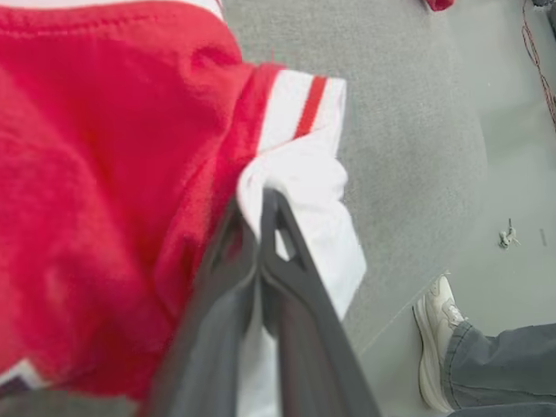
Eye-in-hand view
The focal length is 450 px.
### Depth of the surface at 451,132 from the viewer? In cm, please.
33.6

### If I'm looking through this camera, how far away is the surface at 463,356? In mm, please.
872

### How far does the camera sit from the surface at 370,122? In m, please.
0.243

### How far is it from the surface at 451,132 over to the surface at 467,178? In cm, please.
3.9

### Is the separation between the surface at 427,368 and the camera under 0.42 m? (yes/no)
no

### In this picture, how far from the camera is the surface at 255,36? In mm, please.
176

